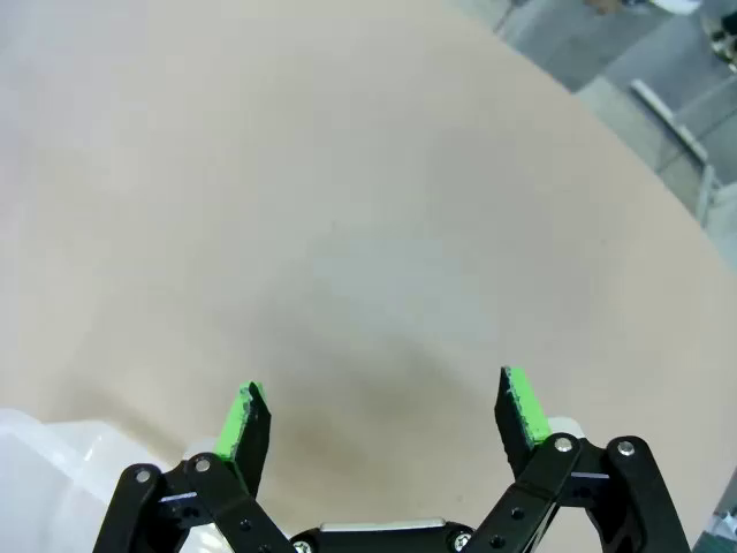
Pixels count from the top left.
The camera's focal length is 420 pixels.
the spot at pixel column 711, row 120 z distance from camera:
1209 millimeters
measured distance the spot at pixel column 364, row 447 to the spot at pixel column 343, row 455:
13 millimeters
est. distance the spot at pixel column 294, row 250 to the spot at pixel column 683, row 417:
343 millimeters
the spot at pixel column 316, row 295 observed depth:
242 millimeters
the spot at pixel column 167, row 250 to the spot at pixel column 711, row 120 dist:
1938 millimeters
the spot at pixel column 364, row 447 z distance from camera:
237 millimeters
the spot at pixel column 343, row 455 depth estimate:
235 millimeters
